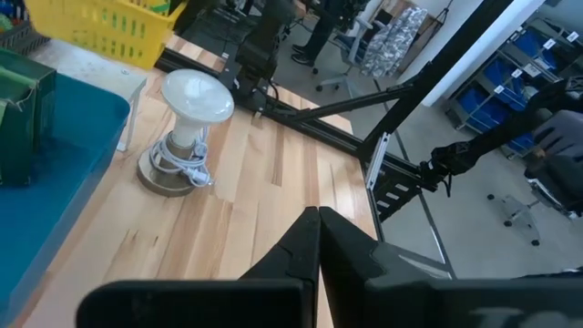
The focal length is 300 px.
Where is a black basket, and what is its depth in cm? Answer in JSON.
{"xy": [21, 40], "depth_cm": 31.4}
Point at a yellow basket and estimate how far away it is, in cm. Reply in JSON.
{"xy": [120, 28], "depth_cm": 24.5}
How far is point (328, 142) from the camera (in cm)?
79.8
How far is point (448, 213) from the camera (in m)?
2.75
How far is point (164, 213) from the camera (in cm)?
43.3
